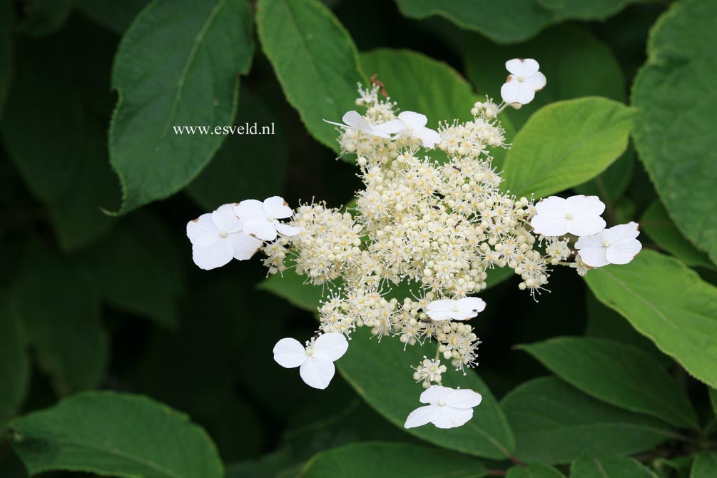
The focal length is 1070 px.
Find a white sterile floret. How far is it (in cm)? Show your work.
Pixel: (444, 408)
Opposite edges: (406, 419), (481, 397)
Size in pixels = √((481 - 406)² + (419 - 397)²) = 78 px
Physical size ≈ 2.6 cm
Distance = focal length · physical size / size in pixels = 1070 · 2.6 / 78 = 35.7 cm
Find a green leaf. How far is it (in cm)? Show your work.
Pixel: (616, 377)
Opposite edges: (522, 345), (695, 414)
Size in pixels = √((695 - 522)² + (414 - 345)²) = 186 px
Physical size ≈ 7.8 cm
Distance = focal length · physical size / size in pixels = 1070 · 7.8 / 186 = 44.9 cm
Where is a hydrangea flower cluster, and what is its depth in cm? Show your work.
Pixel: (417, 242)
Opposite edges: (201, 267), (596, 198)
Size in pixels = √((596 - 201)² + (267 - 198)²) = 401 px
Physical size ≈ 13.8 cm
Distance = focal length · physical size / size in pixels = 1070 · 13.8 / 401 = 36.8 cm
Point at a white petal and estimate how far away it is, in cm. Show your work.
Pixel: (452, 417)
Opposite edges: (433, 421), (472, 414)
Size in pixels = √((472 - 433)² + (421 - 414)²) = 40 px
Physical size ≈ 1.3 cm
Distance = focal length · physical size / size in pixels = 1070 · 1.3 / 40 = 34.8 cm
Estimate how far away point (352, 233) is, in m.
0.368
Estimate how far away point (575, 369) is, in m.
0.442
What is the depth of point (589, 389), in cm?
43.8
